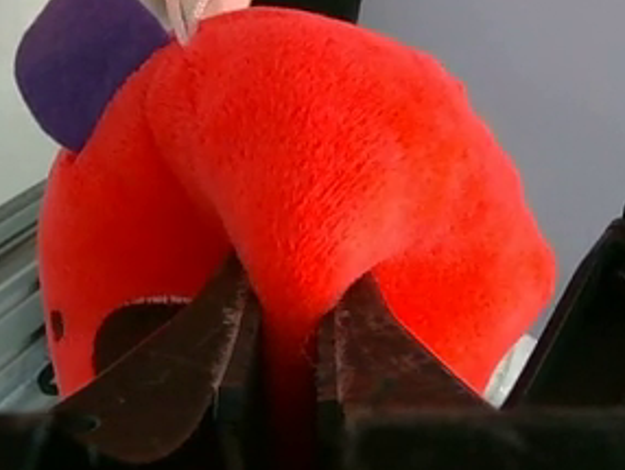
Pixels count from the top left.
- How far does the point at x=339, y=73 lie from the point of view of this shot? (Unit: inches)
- 5.4 in
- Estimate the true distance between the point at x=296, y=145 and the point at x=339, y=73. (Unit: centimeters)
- 1.8 cm
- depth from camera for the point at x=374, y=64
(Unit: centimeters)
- 14.2 cm
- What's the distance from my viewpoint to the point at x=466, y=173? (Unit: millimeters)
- 148 mm
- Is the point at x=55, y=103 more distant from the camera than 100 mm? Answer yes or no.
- Yes
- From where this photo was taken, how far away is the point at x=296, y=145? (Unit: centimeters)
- 12.8 cm
